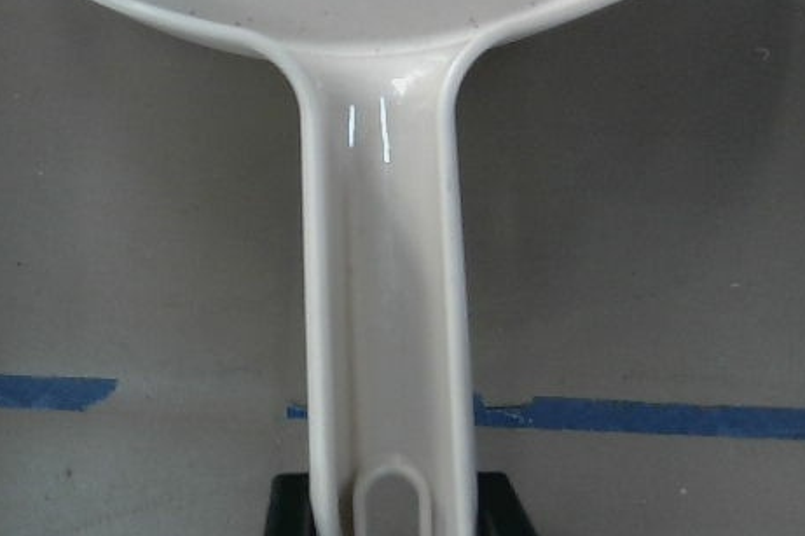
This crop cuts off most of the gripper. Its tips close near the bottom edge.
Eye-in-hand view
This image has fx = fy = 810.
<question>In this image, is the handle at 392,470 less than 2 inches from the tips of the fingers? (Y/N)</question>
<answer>Y.</answer>
